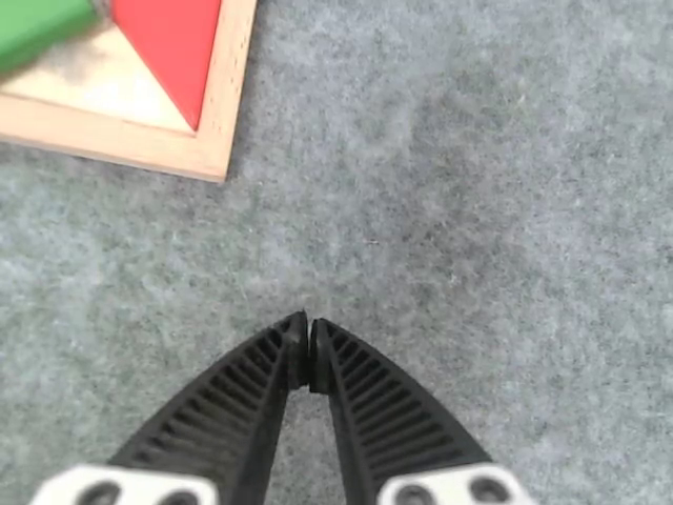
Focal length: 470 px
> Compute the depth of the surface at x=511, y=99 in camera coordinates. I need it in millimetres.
166 mm
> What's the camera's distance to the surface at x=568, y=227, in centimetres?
16.8 cm
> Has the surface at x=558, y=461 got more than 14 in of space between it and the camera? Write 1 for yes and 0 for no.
0
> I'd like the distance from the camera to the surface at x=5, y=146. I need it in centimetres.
12.2 cm
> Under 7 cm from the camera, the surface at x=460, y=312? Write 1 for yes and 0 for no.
0
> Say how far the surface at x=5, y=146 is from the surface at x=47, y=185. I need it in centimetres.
1.4 cm
